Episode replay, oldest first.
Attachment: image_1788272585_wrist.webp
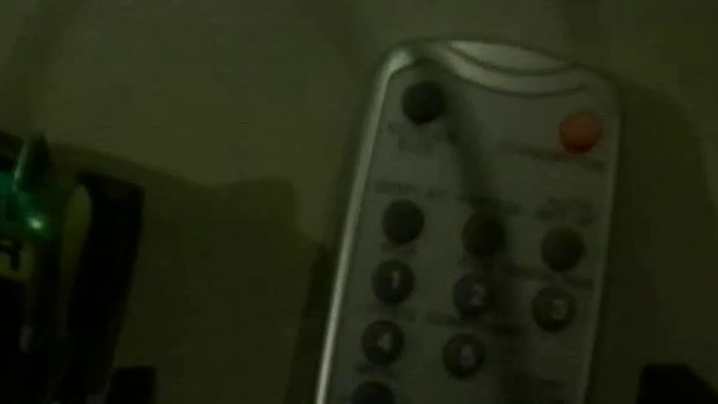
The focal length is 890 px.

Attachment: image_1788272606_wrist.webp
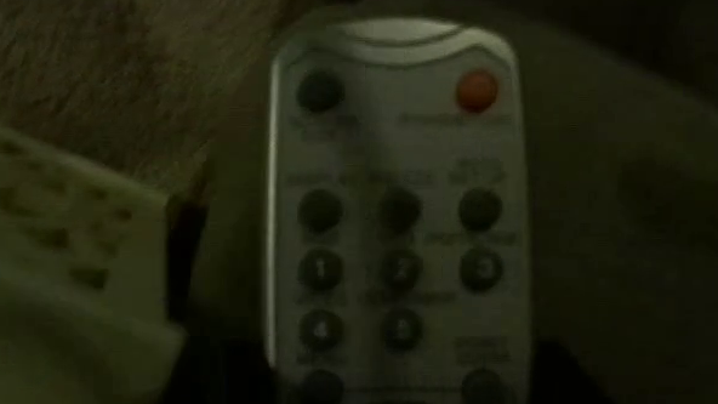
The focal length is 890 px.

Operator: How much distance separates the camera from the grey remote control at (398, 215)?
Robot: Approx. 16.0 cm
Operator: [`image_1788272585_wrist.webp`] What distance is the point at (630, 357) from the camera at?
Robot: Approx. 19.0 cm
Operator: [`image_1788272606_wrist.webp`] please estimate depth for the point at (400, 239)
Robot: Approx. 16.0 cm
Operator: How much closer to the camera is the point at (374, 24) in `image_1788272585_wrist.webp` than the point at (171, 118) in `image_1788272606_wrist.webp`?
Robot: 81.6 cm
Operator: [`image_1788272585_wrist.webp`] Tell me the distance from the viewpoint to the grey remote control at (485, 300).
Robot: Approx. 15.5 cm
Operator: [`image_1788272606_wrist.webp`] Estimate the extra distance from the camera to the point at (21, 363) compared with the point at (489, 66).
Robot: Approx. 8.7 cm
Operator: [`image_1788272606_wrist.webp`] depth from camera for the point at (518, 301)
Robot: Approx. 16.1 cm
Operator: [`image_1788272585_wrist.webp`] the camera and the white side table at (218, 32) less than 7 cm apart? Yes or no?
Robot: No
